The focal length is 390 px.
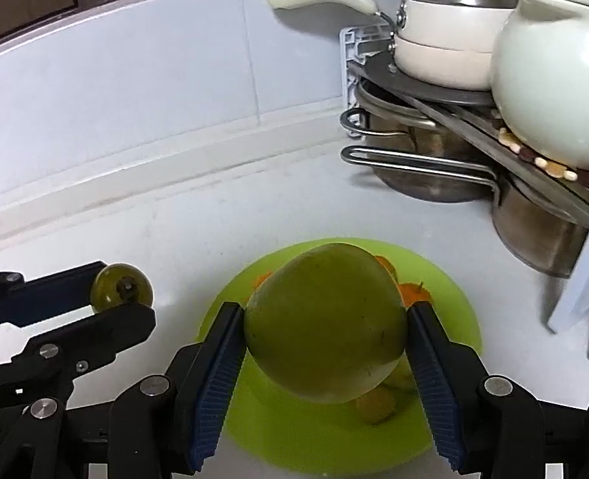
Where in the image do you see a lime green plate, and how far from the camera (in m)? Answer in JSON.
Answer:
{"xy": [295, 442], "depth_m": 0.239}

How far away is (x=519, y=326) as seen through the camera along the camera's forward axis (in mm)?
293

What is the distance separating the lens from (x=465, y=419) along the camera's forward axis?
0.225 feet

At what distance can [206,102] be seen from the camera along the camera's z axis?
1.603ft

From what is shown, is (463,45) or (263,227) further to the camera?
(263,227)

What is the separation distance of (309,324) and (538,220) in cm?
29.8

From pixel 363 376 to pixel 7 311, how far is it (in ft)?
0.462

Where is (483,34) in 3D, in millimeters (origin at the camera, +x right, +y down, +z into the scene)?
(176, -190, 302)

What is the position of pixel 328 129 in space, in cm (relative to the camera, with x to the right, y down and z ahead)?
(4.8, -15.9, 55.2)

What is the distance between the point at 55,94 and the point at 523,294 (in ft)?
1.885

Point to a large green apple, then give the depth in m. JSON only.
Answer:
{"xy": [327, 324], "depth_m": 0.102}

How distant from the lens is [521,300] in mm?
313

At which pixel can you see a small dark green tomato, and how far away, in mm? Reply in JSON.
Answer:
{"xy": [120, 287], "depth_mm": 152}

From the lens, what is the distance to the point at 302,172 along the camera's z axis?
512mm

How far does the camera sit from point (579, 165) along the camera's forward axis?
22.4cm

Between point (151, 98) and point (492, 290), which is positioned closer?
point (492, 290)

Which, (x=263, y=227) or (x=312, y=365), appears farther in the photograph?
(x=263, y=227)

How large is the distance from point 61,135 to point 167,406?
49.6cm

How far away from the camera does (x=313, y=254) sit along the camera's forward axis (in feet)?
0.376

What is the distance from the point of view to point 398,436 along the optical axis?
23.1 cm
